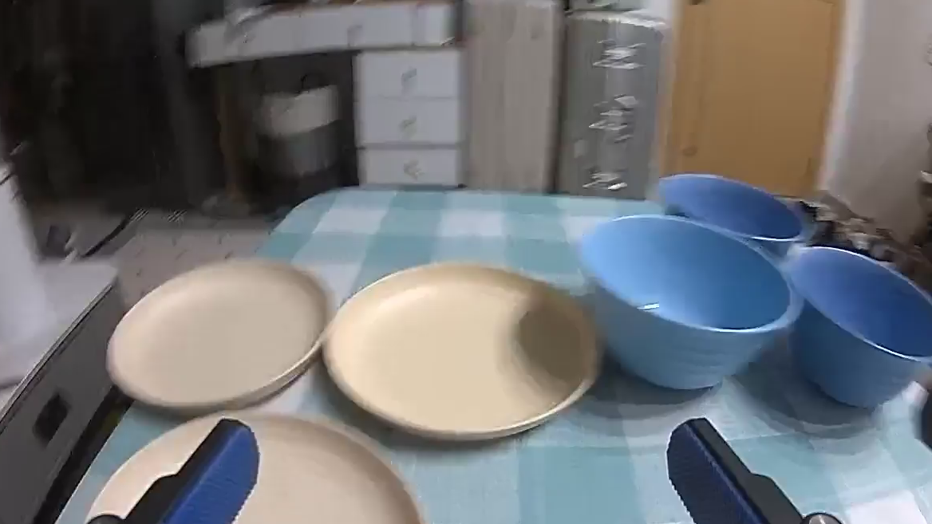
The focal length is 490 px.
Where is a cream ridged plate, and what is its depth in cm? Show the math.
Location: (452, 352)
Endpoints: (323, 352), (598, 352)
Size in pixels = 598 - 323 = 275 px
True size ≈ 21.2 cm
Depth = focal length × true size / size in pixels = 490 × 21.2 / 275 = 37.8 cm
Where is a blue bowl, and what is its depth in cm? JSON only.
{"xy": [687, 301], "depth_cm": 39.6}
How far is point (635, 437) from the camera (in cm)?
30.4
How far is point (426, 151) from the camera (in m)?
1.610
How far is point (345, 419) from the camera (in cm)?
33.3
